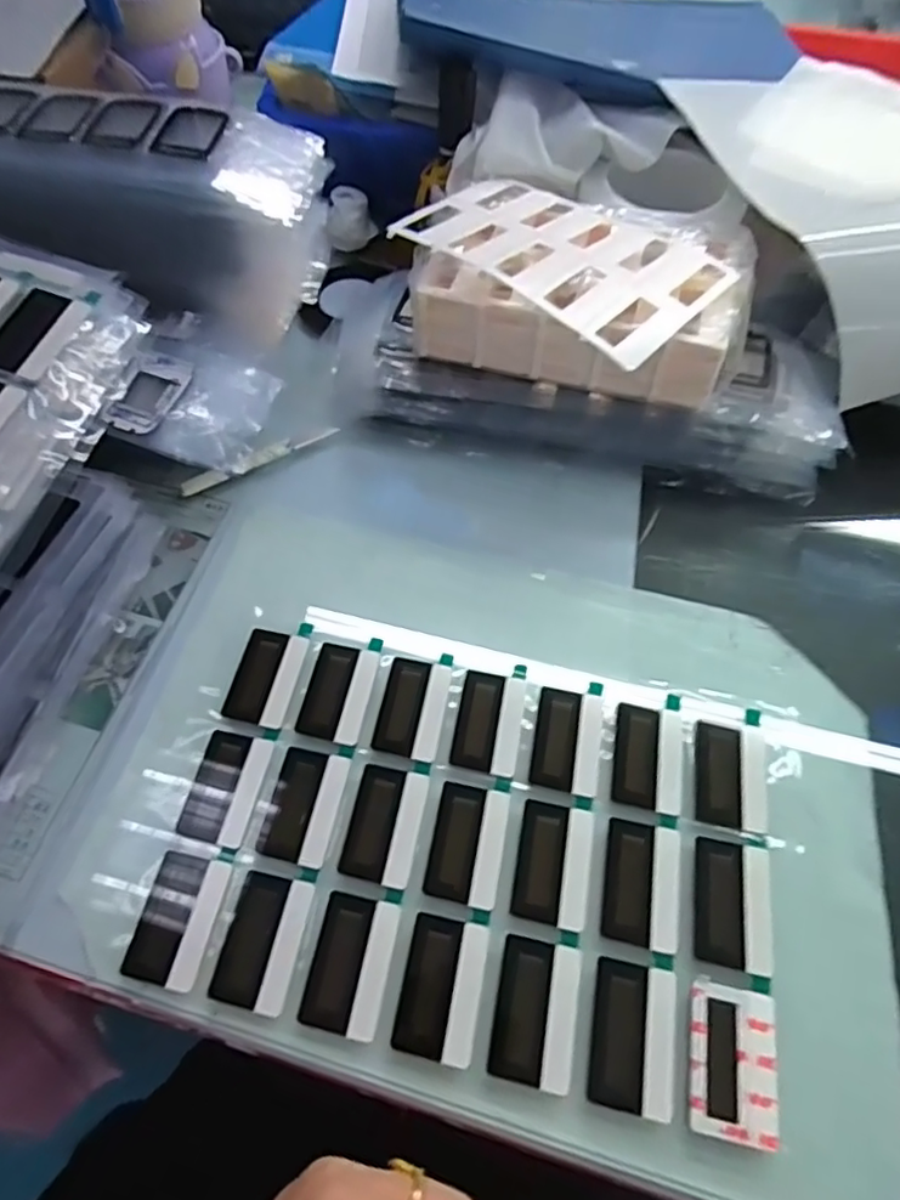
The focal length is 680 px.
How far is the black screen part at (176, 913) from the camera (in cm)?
31.2
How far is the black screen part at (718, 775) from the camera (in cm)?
34.3
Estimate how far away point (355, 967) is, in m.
0.30
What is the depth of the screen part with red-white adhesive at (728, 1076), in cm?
28.2
